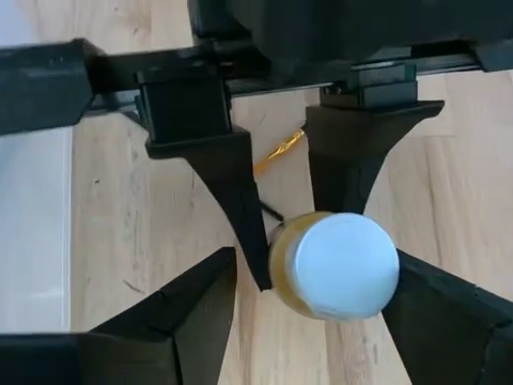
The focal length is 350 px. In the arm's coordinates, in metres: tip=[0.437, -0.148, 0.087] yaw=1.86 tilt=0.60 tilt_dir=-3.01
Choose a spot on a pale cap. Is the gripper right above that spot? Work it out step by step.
Pale cap: pixel (338, 263)
Where the gripper would land: (303, 256)
Offset right in the image ≈ 0.004 m
Offset up in the image ≈ -0.003 m
Image right, in the arm's axes = (cos(yaw), sin(yaw)) = (cos(1.86), sin(1.86)) = (-0.285, 0.958)
Image up, in the arm's axes = (-sin(yaw), cos(yaw)) = (-0.958, -0.285)
Move = offset right · image right + offset up · image up = 0.004 · (-0.285, 0.958) + (-0.003) · (-0.958, -0.285) = (0.002, 0.005) m
New position = tip + move = (0.437, -0.148) + (0.002, 0.005) = (0.439, -0.143) m
Distance to move = √(0.002² + 0.005²) = 0.005 m
Lined up (within 0.02 m)? 0.005 < 0.02, so yes
